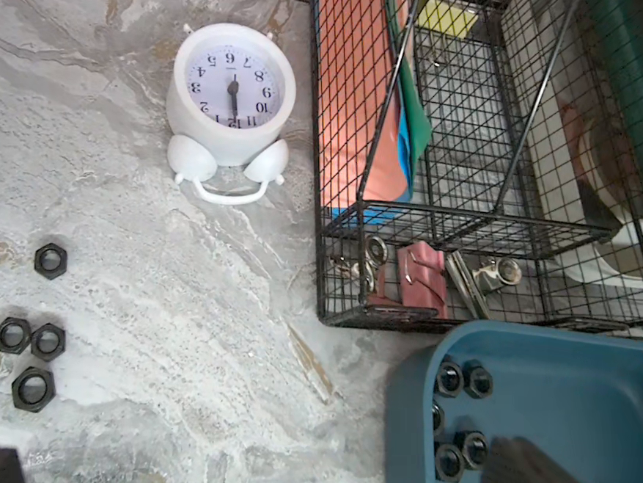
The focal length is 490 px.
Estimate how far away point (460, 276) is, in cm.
35.6
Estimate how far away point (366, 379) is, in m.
0.32
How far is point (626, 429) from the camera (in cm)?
35.4
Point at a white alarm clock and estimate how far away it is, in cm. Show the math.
Location: (234, 81)
Edge pixels: (218, 202), (239, 25)
Apparent size = √((239 − 218)² + (202 − 25)²) = 178 px
Actual size ≈ 11.8 cm
Depth = focal length × actual size / apparent size = 490 × 11.8 / 178 = 32.5 cm
